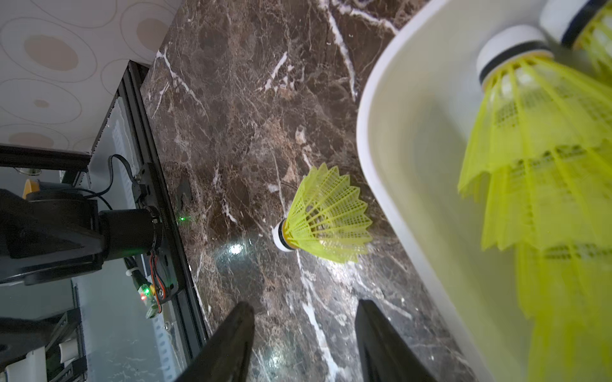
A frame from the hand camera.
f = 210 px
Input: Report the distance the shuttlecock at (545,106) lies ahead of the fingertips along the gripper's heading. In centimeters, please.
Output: 3.2 centimeters
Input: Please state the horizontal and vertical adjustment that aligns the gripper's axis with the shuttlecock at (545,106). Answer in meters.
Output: right 0.098 meters, up 0.077 meters
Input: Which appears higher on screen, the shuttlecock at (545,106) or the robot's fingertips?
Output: the shuttlecock at (545,106)
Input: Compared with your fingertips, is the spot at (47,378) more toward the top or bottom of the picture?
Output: bottom
